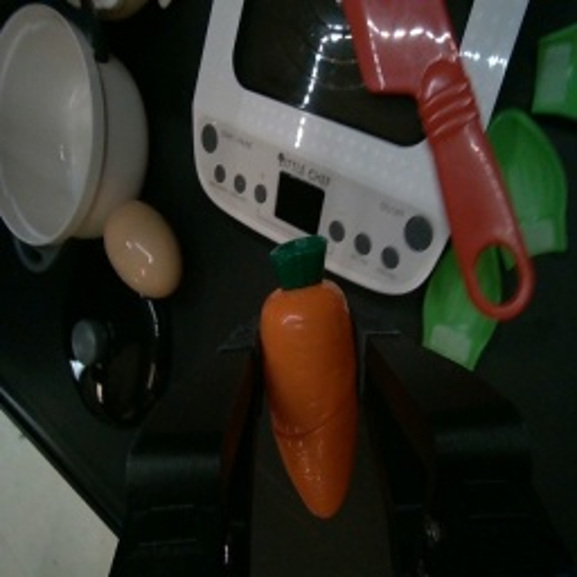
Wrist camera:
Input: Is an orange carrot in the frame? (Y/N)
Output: Y
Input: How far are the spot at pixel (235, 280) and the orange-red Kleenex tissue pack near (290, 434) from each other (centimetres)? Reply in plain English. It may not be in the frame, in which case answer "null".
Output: null
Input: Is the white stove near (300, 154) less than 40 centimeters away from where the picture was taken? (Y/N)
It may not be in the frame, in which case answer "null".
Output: Y
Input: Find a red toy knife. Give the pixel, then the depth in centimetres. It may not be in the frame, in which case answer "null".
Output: (440, 113), 14.9 centimeters
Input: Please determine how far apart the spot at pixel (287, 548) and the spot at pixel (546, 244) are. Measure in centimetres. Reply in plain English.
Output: The spot at pixel (287, 548) and the spot at pixel (546, 244) are 19.0 centimeters apart.
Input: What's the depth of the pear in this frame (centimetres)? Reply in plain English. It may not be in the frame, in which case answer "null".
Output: null
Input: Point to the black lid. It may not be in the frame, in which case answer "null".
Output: (109, 352)
